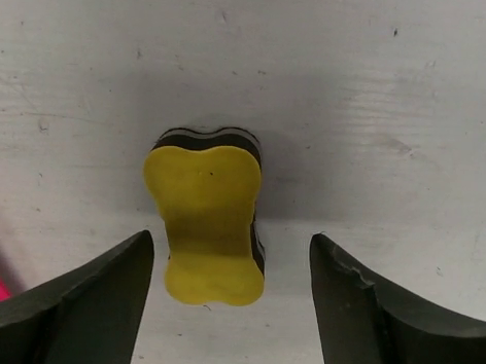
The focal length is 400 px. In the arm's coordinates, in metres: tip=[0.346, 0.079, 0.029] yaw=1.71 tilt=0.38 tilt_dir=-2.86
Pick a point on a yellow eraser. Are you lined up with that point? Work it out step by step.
Yellow eraser: at (202, 176)
Spot straight below the gripper: (230, 241)
Offset right in the picture ≈ -0.008 m
Offset up in the picture ≈ 0.027 m
Picture right, in the arm's axes = (cos(yaw), sin(yaw)) = (cos(1.71), sin(1.71)) = (-0.139, 0.990)
Picture up, in the arm's axes = (-sin(yaw), cos(yaw)) = (-0.990, -0.139)
Move = offset right * picture right + offset up * picture up = -0.008 * (-0.139, 0.990) + 0.027 * (-0.990, -0.139) = (-0.026, -0.012) m
Target = tip + move = (0.346, 0.079) + (-0.026, -0.012) = (0.320, 0.067) m
Distance to move = sqrt((-0.026)^2 + (-0.012)^2) = 0.029 m
Lined up (within 0.02 m)? 0.029 >= 0.02, so no
